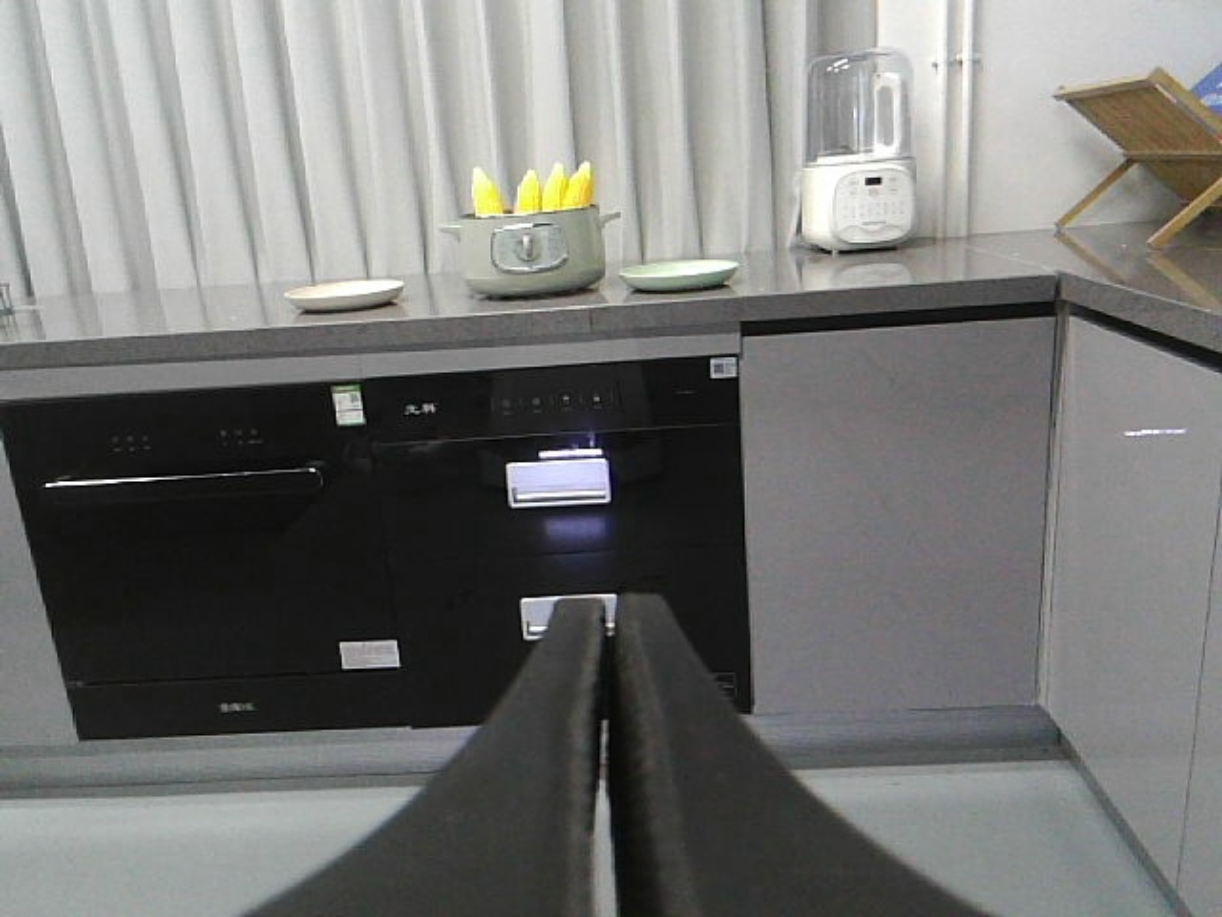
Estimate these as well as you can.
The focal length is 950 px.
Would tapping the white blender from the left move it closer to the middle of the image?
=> No.
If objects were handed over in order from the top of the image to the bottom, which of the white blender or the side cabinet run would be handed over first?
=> The white blender.
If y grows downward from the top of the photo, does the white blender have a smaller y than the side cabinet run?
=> Yes.
